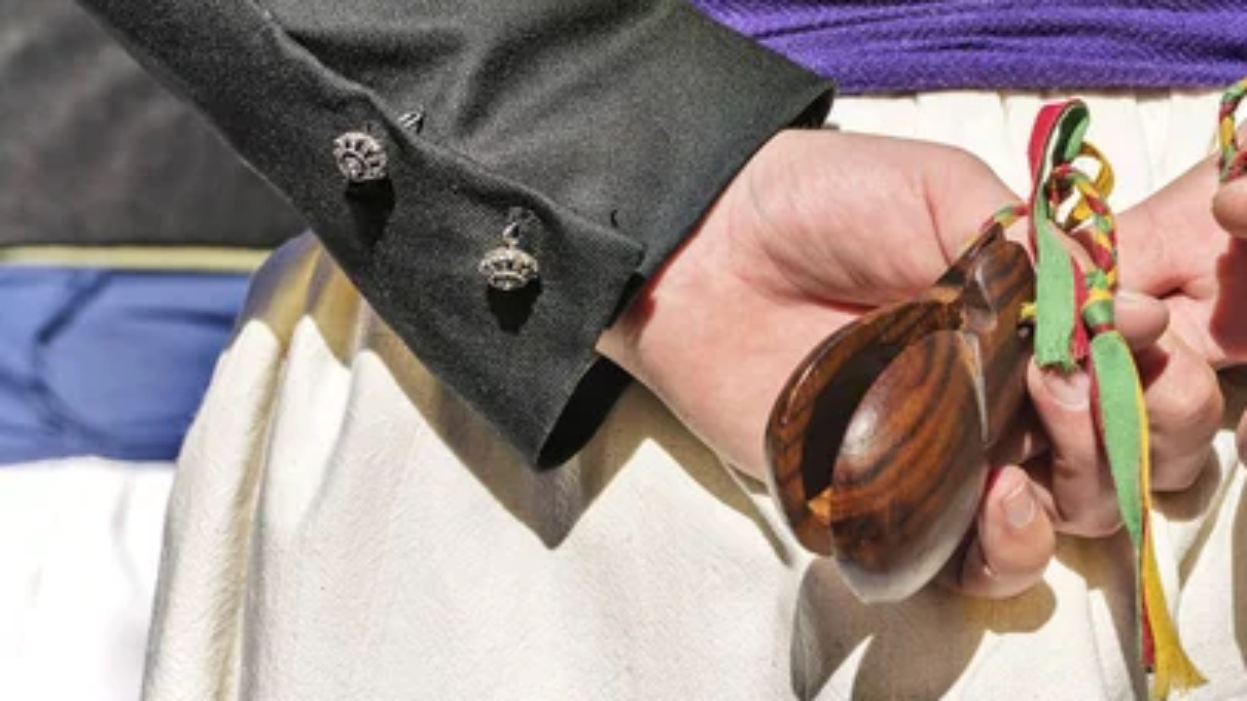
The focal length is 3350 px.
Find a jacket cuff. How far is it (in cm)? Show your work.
Location: (557, 239)
Endpoints: (384, 313), (828, 103)
Size in pixels = √((828 - 384)² + (313 - 103)²) = 491 px
Actual size ≈ 11.8 cm
Distance from the camera = focal length · actual size / size in pixels = 3350 · 11.8 / 491 = 80.5 cm
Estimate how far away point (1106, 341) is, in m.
0.75
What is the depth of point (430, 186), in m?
0.80
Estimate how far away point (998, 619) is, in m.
0.78
